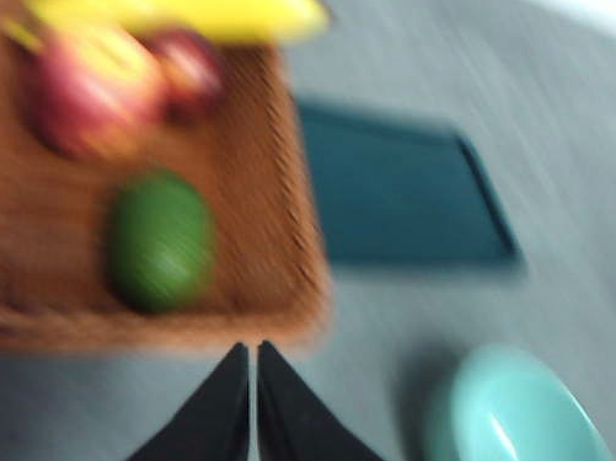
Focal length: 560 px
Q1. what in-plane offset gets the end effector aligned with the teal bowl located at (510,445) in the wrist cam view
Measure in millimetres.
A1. right: 171 mm, then down: 200 mm

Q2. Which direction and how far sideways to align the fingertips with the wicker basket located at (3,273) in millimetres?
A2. left: 128 mm

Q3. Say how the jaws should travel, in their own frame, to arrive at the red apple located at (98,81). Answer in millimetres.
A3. left: 81 mm, then up: 39 mm, then forward: 191 mm

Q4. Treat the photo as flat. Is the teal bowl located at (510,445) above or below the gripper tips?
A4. below

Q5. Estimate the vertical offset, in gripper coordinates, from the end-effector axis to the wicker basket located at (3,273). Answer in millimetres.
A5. down: 52 mm

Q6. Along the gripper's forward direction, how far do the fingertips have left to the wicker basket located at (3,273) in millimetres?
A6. 152 mm

